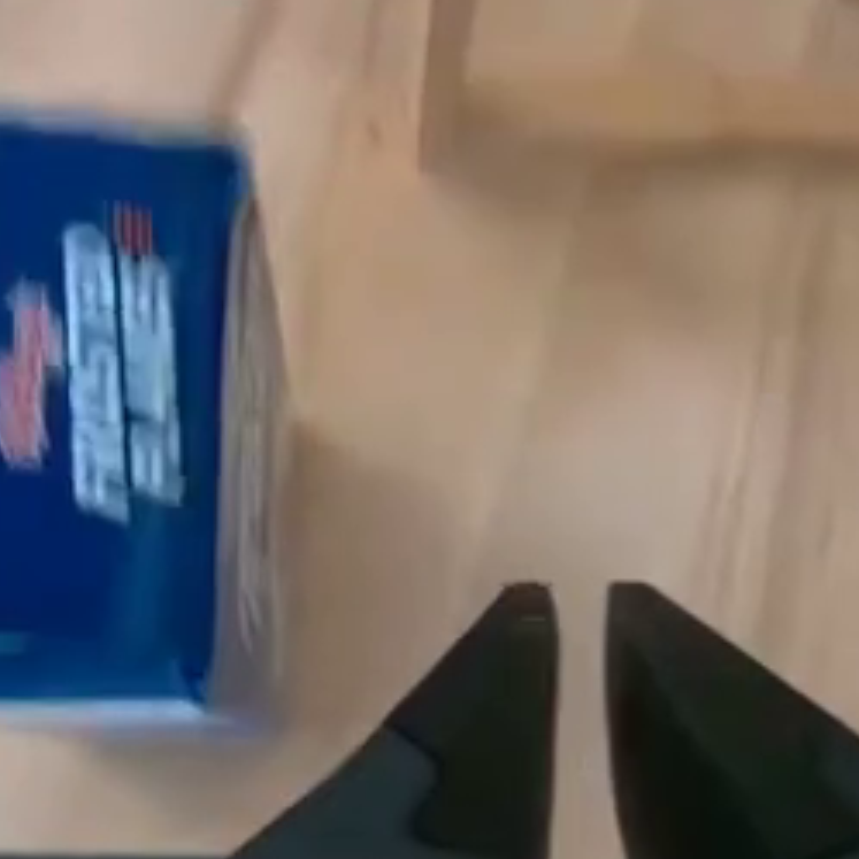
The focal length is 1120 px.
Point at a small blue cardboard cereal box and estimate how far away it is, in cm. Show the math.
Location: (56, 526)
Edge pixels: (44, 718), (104, 124)
Size in pixels = √((104 - 44)² + (718 - 124)²) = 597 px
Physical size ≈ 6.7 cm
Distance = focal length × physical size / size in pixels = 1120 × 6.7 / 597 = 12.6 cm
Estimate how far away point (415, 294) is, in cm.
25.9
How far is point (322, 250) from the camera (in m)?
0.260
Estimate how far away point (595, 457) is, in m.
0.254
